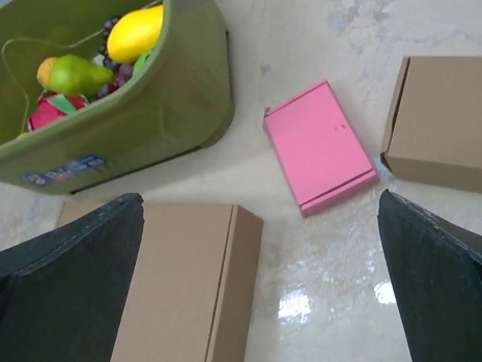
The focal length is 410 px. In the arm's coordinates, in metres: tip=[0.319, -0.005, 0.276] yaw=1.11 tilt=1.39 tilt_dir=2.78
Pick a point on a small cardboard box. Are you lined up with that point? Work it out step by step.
Small cardboard box: pixel (466, 124)
Spot straight below the gripper: (398, 298)
Offset right in the image ≈ 0.084 m
Offset up in the image ≈ 0.120 m
Image right, in the arm's axes = (cos(yaw), sin(yaw)) = (cos(1.11), sin(1.11)) = (0.445, 0.896)
Image up, in the arm's axes = (-sin(yaw), cos(yaw)) = (-0.896, 0.445)
Move = offset right × image right + offset up × image up = 0.084 × (0.445, 0.896) + 0.120 × (-0.896, 0.445) = (-0.070, 0.129) m
Target = tip + move = (0.319, -0.005) + (-0.070, 0.129) = (0.249, 0.124) m
Distance to move = √((-0.070)² + 0.129²) = 0.147 m
Lined up (within 0.02 m)? 0.147 ≥ 0.02, so no
